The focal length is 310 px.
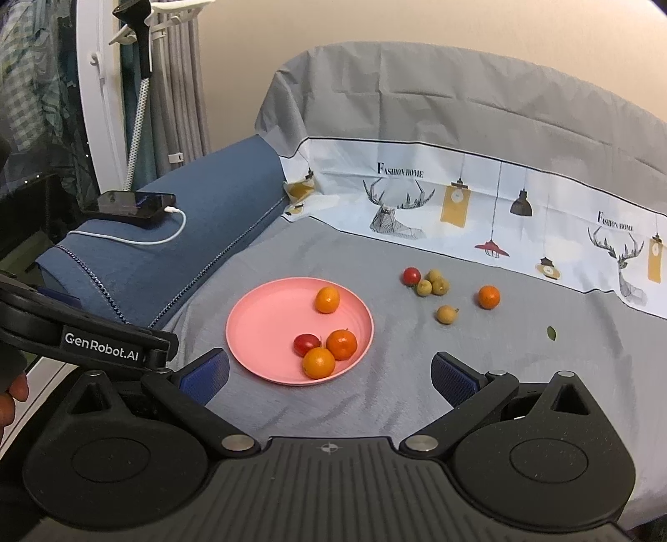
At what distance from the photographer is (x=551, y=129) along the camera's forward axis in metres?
0.548

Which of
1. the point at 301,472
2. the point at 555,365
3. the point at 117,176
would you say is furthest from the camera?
the point at 117,176

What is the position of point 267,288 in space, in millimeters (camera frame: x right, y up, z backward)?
(-96, -13, -472)

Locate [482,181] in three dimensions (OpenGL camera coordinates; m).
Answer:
(0.357, 0.233, -0.648)

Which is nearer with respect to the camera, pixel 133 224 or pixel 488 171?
pixel 133 224

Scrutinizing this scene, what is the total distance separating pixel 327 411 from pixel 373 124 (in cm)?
63.6

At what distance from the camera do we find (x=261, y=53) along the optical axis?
816 millimetres

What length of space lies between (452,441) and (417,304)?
44.3cm

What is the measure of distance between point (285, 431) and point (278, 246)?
0.361 m

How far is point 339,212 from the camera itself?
0.713m

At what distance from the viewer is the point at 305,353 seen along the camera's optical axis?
0.381 metres

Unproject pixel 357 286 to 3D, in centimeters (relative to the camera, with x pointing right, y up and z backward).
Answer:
(4.5, -1.1, -52.0)

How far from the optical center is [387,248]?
61.2cm

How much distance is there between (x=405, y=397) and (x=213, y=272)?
37.0cm

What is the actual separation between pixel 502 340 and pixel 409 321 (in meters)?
0.149

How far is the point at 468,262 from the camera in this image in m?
0.572

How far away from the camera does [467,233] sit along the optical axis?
647mm

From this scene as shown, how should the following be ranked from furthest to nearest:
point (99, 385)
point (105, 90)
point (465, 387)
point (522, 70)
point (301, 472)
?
point (105, 90)
point (522, 70)
point (465, 387)
point (99, 385)
point (301, 472)

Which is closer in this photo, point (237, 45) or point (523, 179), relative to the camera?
point (523, 179)

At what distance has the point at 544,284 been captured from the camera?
0.509 metres

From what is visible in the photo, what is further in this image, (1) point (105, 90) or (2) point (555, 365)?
(1) point (105, 90)

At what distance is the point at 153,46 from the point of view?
0.571 m

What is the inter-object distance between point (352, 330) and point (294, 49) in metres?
0.874
